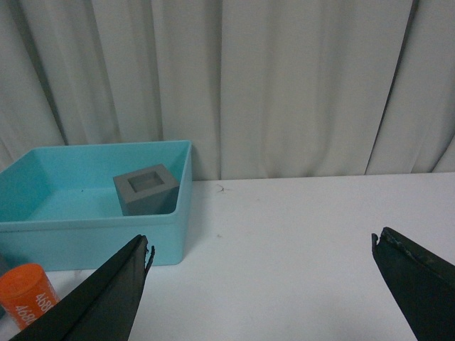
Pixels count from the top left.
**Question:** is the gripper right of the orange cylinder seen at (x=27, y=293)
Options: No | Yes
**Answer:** Yes

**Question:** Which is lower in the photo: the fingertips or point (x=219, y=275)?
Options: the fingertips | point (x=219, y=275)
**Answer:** point (x=219, y=275)

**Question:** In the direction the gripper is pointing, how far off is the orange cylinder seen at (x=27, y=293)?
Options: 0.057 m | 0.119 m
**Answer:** 0.119 m

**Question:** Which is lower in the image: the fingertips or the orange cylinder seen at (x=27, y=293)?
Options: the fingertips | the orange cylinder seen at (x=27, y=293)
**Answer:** the orange cylinder seen at (x=27, y=293)

